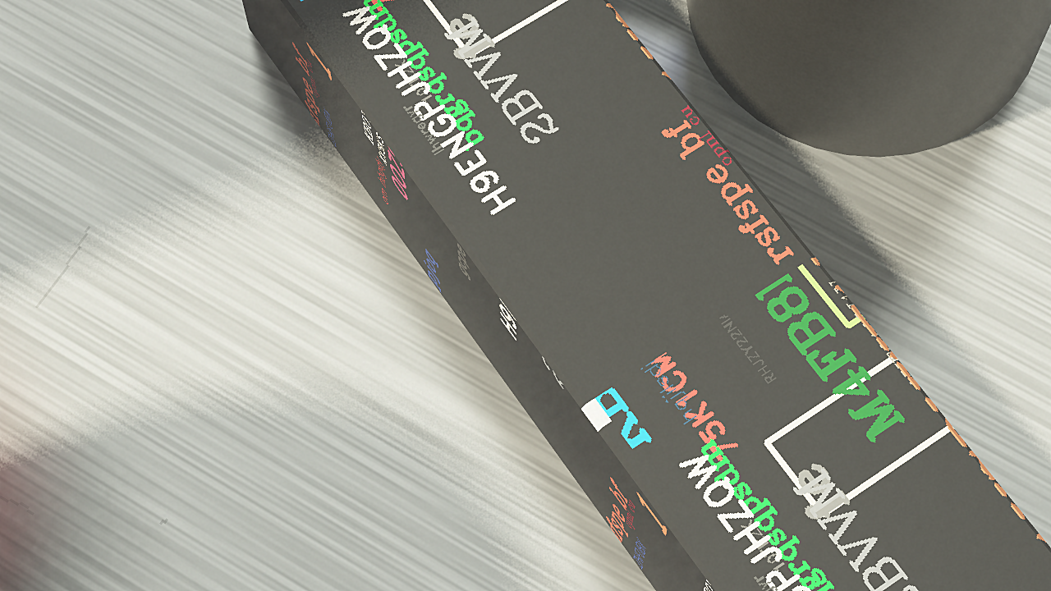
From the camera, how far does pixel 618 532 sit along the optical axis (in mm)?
334

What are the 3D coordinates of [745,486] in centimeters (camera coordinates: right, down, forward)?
(3.3, 2.8, 30.2)

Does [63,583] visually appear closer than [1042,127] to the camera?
Yes

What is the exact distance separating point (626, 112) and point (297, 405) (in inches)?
2.99

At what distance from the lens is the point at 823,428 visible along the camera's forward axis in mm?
306

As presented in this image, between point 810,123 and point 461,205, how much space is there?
7.3cm

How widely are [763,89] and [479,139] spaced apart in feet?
0.197

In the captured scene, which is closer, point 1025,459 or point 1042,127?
point 1025,459

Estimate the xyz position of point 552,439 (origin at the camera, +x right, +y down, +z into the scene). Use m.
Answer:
(0.004, 0.024, 0.340)

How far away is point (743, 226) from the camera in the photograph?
0.319 m

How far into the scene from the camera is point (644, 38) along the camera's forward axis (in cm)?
37.5

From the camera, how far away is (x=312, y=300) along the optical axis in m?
0.355

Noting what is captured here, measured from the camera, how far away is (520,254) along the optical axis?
1.042ft

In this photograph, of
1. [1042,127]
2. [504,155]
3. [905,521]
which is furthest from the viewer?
[1042,127]

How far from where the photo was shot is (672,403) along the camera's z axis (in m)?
0.308

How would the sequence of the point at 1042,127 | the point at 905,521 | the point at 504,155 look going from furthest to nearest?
the point at 1042,127 → the point at 504,155 → the point at 905,521

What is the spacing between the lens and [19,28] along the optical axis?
377mm

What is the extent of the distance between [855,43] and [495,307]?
73mm

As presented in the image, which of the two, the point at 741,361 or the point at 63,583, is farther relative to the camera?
the point at 63,583

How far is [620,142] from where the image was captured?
0.325 meters

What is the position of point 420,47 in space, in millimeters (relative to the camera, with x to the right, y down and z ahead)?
(-17, -41, 332)

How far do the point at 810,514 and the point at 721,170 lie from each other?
58 millimetres

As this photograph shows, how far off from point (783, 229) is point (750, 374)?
0.083 ft
